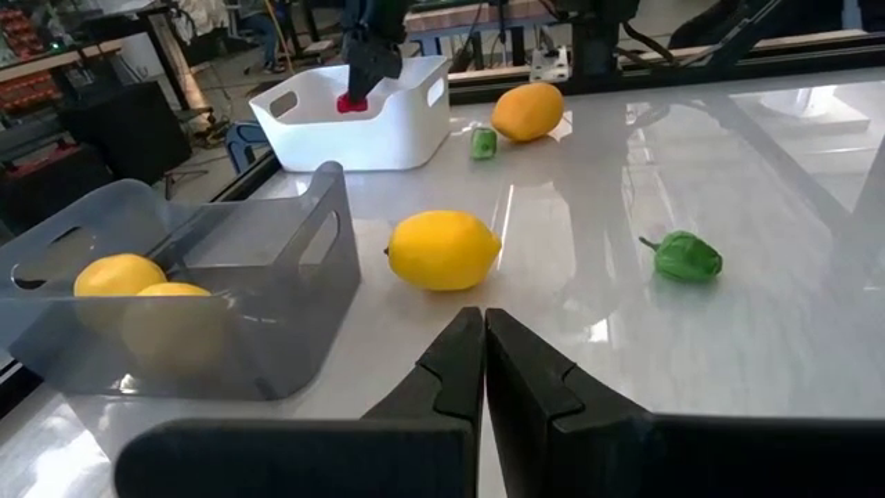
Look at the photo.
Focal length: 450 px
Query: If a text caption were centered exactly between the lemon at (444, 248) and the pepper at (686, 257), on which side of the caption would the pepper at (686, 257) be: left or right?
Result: right
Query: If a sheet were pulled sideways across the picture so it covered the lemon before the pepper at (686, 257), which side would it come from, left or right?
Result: left
